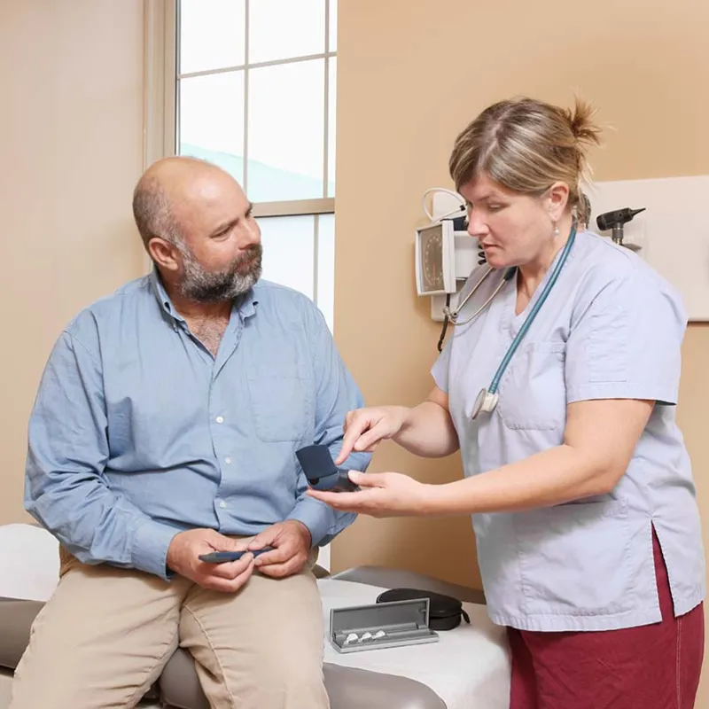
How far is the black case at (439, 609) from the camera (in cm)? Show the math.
Endpoints: (377, 596), (469, 620)
Real size ≈ 18.9 cm
Apparent size = √((469 - 377)² + (620 - 596)²) = 95 px
Focal length ≈ 890 px
Distance from the camera = focal length · real size / apparent size = 890 · 18.9 / 95 = 177.1 cm
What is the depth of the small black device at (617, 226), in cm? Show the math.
Endpoints: (596, 217), (641, 248)
Real size ≈ 11.4 cm
Apparent size = √((641 - 596)² + (248 - 217)²) = 55 px
Distance from the camera = focal length · real size / apparent size = 890 · 11.4 / 55 = 184.5 cm
